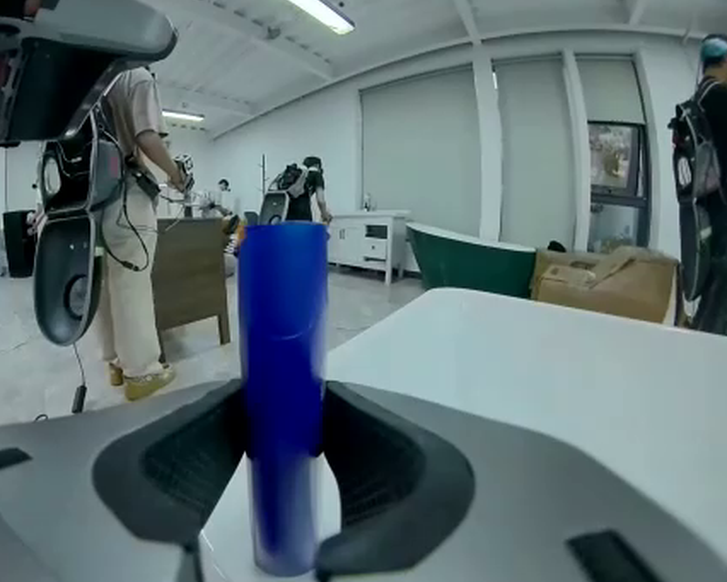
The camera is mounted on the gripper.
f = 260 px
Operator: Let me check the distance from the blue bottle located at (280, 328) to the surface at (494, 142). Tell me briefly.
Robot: Close to 320 cm.
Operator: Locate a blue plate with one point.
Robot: I don't see a blue plate.
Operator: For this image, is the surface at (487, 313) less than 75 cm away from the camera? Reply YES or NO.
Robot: YES
